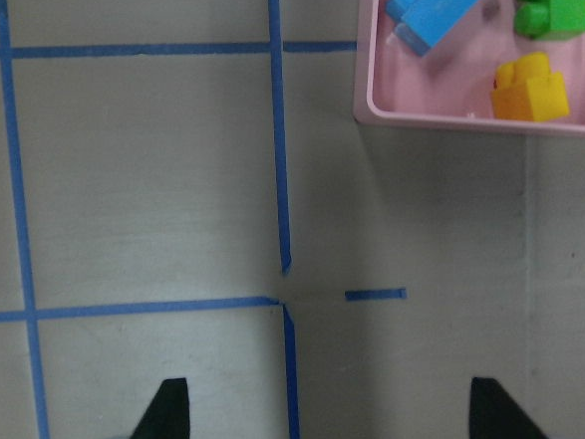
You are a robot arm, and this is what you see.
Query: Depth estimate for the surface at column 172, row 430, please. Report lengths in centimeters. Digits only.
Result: 12.7
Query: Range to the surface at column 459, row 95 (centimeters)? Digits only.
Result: 43.8
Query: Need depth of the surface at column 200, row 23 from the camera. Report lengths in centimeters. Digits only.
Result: 42.0
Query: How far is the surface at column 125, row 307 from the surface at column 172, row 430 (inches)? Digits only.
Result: 13.1
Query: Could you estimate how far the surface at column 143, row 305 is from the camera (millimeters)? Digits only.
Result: 435
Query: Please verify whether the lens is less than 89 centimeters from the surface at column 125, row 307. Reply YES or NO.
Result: YES.
